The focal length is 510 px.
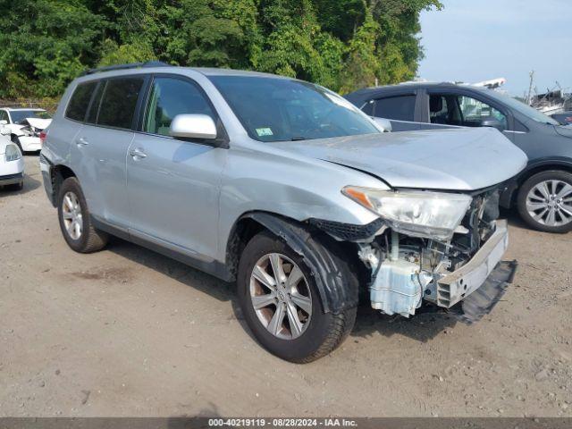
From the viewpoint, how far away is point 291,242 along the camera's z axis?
2961mm

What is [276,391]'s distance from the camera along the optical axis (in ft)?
9.73

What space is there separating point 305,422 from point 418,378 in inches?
31.4

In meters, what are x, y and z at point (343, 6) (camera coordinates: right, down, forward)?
(3.85, -13.89, 34.28)

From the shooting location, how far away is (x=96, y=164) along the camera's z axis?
4.66 metres

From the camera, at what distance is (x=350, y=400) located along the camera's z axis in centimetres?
287

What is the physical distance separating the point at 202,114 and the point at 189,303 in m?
1.55

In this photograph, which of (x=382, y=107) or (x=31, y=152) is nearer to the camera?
(x=382, y=107)

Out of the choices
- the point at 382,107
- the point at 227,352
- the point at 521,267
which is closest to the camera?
the point at 227,352

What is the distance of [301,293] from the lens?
3.14 meters

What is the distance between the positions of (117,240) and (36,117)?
12610 millimetres

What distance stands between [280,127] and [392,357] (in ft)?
5.70

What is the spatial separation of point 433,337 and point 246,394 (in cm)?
141

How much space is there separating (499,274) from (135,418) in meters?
2.50

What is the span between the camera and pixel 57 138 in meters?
5.36

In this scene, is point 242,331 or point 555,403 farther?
point 242,331

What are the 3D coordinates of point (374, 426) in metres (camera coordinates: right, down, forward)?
(0.46, 1.10, 2.67)

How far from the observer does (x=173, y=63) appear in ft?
90.3

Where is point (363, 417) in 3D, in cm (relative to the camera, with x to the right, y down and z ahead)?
(41, 108, 273)

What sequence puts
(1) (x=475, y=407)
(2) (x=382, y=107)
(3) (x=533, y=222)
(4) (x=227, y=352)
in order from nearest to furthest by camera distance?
(1) (x=475, y=407), (4) (x=227, y=352), (3) (x=533, y=222), (2) (x=382, y=107)

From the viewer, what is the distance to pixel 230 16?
26.1m

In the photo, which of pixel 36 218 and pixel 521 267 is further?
pixel 36 218

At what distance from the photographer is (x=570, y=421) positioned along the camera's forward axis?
2670mm
